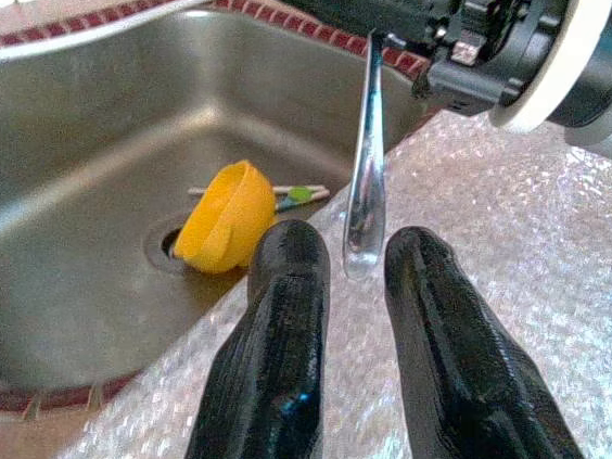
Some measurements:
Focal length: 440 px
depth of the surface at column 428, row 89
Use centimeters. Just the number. 15.7
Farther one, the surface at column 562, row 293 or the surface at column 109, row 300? surface at column 109, row 300
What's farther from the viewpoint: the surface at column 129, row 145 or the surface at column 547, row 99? surface at column 129, row 145
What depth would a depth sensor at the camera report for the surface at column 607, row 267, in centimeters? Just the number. 21.8
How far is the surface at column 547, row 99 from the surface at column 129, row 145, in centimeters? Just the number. 45.3
